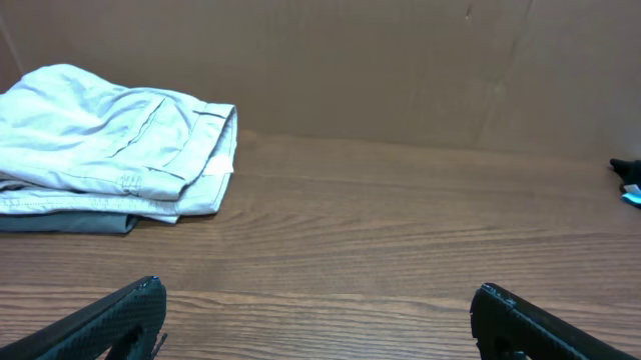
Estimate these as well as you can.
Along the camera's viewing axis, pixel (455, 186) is 50.8 centimetres out.
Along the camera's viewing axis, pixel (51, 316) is 25.4 centimetres out.
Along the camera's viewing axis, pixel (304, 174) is 48.9 centimetres out.
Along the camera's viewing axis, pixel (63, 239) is 32.4 centimetres out.
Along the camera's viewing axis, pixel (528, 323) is 7.1 centimetres out.
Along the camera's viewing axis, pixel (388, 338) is 27.0 centimetres out.
